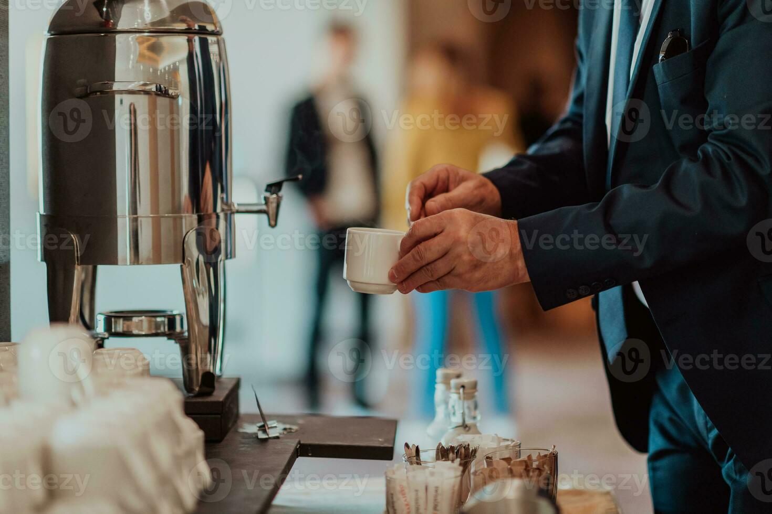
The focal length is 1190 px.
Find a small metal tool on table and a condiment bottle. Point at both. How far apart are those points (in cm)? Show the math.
Small metal tool on table: at (265, 424), depth ≈ 170.4 cm
Condiment bottle: at (441, 403), depth ≈ 186.8 cm
Difference in the image plane ≈ 25.9 cm
Depth difference = 186.8 − 170.4 = 16.4 cm
Straight-line distance = √(difference in the image plane² + depth difference²) = √(25.9² + 16.4²) = 30.7 cm
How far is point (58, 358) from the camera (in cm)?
131.4
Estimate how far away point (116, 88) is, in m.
1.654
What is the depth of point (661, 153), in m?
1.718
